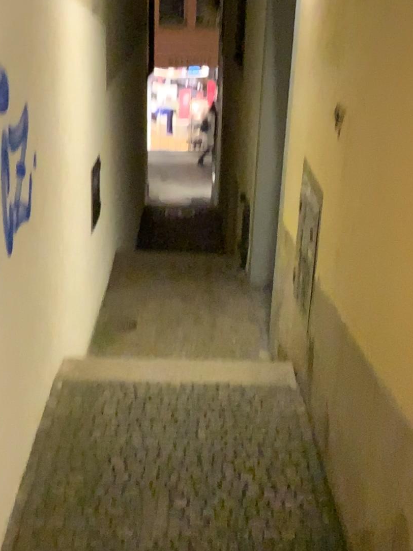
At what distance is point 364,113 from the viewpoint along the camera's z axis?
3219 millimetres

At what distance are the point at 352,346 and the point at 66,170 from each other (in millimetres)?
2074

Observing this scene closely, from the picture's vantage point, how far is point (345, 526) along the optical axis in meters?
3.18

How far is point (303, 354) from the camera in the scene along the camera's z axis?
457 centimetres

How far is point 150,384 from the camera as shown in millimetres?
4426

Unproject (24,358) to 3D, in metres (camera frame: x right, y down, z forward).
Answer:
(-0.77, 0.35, 3.46)

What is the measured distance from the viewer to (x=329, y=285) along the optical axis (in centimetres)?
381

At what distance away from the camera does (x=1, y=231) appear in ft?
9.51

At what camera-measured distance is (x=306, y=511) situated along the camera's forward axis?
3.33 m

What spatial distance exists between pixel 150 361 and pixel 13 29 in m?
2.24

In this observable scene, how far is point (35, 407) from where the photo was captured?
394 centimetres

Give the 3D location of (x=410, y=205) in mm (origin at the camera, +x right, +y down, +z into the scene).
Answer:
(621, -213, 2490)

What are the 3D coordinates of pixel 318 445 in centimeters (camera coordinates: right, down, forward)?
(53, 81, 382)

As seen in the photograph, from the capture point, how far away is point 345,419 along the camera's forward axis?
3.29 meters
